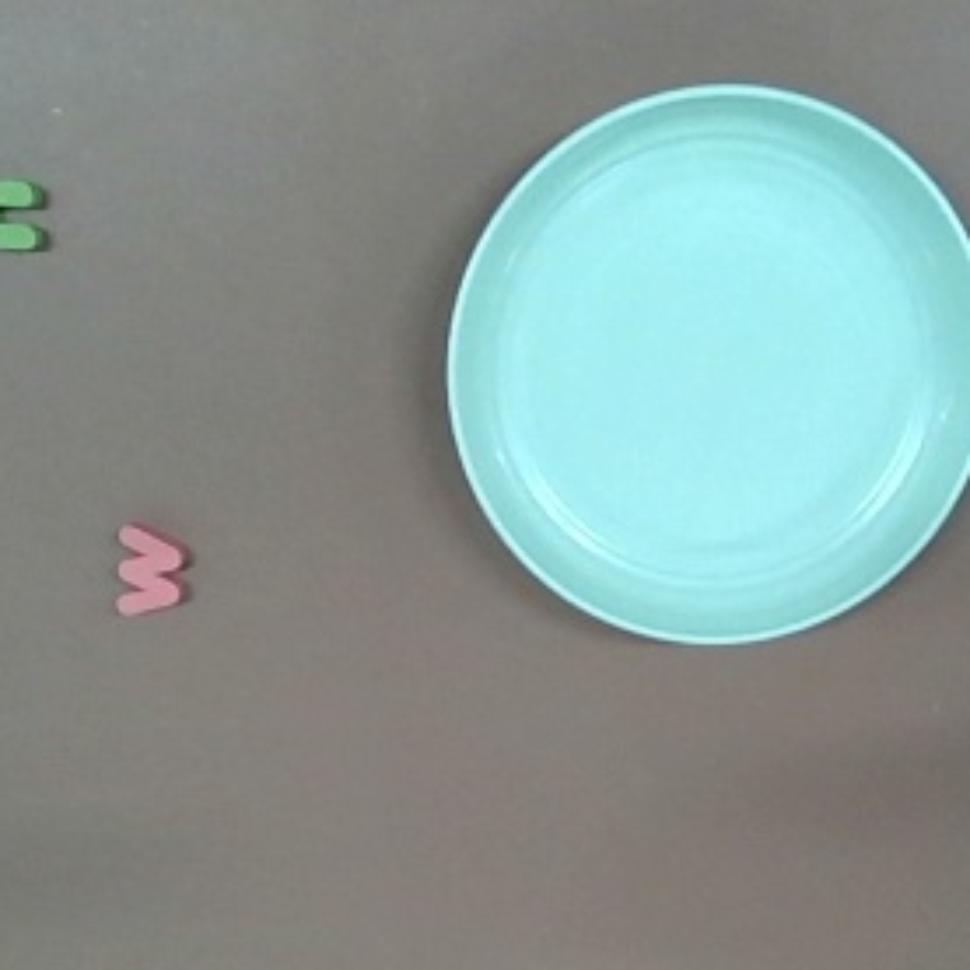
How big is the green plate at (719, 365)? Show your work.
Physical size ≈ 19.8 cm
Edge pixels: (522, 564), (918, 168)
Size in pixels = √((918 − 522)² + (564 − 168)²) = 560 px
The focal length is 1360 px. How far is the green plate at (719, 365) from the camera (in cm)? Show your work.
Distance = focal length × physical size ÷ size in pixels = 1360 × 19.8 ÷ 560 = 48.1 cm
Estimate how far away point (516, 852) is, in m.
0.573
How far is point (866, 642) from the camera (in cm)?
54.6
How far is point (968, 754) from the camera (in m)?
0.563
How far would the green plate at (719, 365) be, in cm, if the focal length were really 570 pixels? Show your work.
Distance = focal length × physical size ÷ size in pixels = 570 × 19.8 ÷ 560 = 20.2 cm
